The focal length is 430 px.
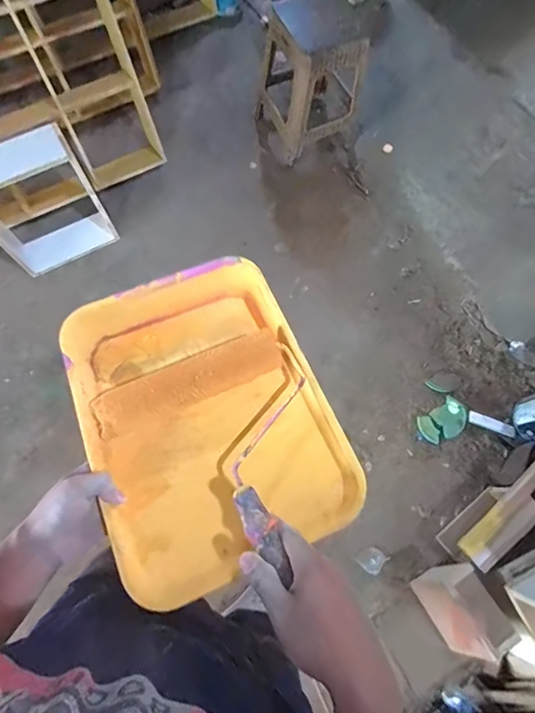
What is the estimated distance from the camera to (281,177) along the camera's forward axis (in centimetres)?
189.3

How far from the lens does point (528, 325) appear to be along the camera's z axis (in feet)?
5.415

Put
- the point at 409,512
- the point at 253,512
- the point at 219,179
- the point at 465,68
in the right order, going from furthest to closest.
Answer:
the point at 465,68 > the point at 219,179 > the point at 409,512 > the point at 253,512

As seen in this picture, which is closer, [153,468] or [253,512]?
[253,512]

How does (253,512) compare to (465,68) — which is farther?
(465,68)

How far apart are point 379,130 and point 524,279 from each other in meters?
0.986

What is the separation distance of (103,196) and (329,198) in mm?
1011

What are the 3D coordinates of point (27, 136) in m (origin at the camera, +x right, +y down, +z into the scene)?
(-0.783, -0.718, 1.388)

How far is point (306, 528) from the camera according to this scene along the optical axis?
48.0 cm

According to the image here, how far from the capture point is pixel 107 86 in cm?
170.8

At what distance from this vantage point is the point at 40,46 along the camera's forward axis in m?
1.844

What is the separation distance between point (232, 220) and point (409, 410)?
3.522ft

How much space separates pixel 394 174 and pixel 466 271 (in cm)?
56.7

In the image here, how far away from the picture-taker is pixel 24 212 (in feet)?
5.823

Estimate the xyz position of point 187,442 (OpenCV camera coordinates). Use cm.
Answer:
(-10.1, 10.9, 53.7)

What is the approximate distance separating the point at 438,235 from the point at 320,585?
68.03 inches

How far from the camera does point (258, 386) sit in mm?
567

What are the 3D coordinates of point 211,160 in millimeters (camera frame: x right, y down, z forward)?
(-256, -900, 1951)

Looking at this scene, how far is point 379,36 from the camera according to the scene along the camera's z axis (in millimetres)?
2274

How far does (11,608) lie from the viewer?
43.9 centimetres

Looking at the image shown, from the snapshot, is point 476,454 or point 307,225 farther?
point 307,225

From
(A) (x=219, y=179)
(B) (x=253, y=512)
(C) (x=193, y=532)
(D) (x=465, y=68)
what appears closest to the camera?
(B) (x=253, y=512)

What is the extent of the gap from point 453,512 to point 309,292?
3.113ft
